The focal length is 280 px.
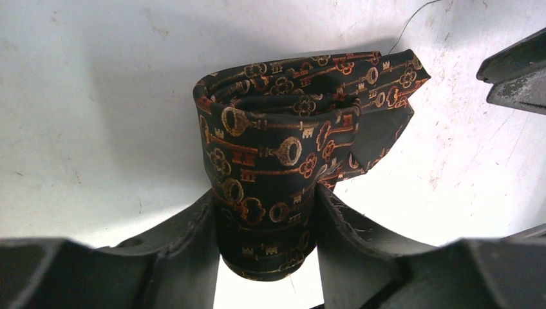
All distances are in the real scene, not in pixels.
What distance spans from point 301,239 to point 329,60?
0.092 meters

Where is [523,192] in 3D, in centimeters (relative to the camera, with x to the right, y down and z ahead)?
(30.0, 4.5, 33.1)

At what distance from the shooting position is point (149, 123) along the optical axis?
0.411 ft

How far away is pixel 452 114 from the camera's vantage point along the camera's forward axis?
218 mm

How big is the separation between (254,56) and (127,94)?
2.35 inches

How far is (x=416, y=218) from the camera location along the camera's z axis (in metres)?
0.251

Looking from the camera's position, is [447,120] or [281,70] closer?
[281,70]

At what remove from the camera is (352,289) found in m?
0.071

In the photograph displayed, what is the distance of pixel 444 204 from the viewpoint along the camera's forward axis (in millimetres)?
264

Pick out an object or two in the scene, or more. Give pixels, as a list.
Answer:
- tie (277,129)

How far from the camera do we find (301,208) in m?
0.112

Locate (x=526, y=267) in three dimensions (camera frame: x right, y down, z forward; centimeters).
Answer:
(2.9, 1.3, 3.2)

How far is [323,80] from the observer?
0.467 feet

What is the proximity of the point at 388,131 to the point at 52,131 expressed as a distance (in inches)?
7.04

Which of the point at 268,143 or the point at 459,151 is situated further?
the point at 459,151

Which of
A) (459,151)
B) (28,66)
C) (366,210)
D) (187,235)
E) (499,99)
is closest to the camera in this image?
(187,235)

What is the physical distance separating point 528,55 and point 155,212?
22.0 centimetres

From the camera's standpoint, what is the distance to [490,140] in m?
0.257
